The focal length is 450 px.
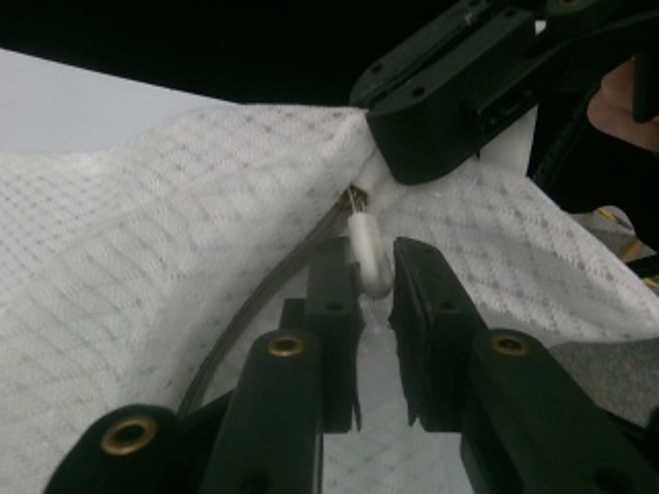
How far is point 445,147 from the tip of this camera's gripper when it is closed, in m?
0.044

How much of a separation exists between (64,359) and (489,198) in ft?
0.512

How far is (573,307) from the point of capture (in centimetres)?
14.1

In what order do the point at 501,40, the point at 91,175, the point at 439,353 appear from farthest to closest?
the point at 91,175, the point at 501,40, the point at 439,353

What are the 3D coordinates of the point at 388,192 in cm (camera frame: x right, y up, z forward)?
(1.8, 1.6, 13.3)

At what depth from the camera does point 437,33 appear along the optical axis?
0.457 feet

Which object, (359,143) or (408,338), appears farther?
(359,143)

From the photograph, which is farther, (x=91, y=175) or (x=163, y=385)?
(x=91, y=175)

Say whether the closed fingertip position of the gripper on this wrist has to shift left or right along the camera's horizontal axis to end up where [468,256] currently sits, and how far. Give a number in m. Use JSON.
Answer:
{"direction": "right", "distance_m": 0.035}

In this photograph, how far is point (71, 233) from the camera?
7.80 inches

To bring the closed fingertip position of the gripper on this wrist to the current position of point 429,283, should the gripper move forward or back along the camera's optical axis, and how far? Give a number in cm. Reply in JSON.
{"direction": "back", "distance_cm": 2.9}

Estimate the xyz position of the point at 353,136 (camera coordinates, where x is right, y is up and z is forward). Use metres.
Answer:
(0.007, 0.031, 0.127)

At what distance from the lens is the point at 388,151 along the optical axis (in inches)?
5.19

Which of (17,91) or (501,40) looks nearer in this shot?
(501,40)

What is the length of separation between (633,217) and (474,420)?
1.510 m

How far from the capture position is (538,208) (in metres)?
0.140

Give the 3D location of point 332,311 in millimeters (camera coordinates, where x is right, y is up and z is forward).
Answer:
(1, -11, 78)

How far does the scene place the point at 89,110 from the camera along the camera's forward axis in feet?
0.903

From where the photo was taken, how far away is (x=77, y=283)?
0.172 metres

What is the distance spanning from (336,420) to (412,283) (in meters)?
0.029

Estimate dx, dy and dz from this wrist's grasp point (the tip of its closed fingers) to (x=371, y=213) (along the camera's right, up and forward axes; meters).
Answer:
(0.002, 0.016, 0.019)

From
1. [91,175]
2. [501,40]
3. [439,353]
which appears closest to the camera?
[439,353]

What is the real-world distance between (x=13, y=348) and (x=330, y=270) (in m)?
0.135

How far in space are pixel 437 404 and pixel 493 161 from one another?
93 mm

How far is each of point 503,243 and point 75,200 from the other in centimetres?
19.1

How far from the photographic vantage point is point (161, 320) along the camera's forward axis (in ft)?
0.449

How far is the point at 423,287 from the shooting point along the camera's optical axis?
82mm
